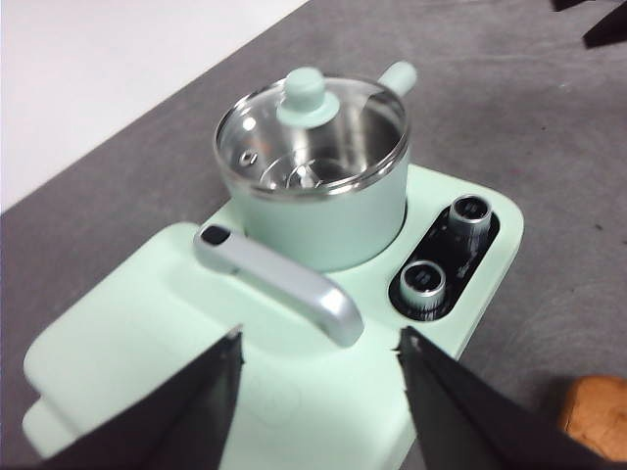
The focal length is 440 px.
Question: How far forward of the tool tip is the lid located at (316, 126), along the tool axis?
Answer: 0.254 m

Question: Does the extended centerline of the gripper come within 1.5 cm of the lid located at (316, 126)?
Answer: no

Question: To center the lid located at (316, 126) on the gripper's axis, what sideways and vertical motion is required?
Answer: 0.004 m left, 0.029 m up

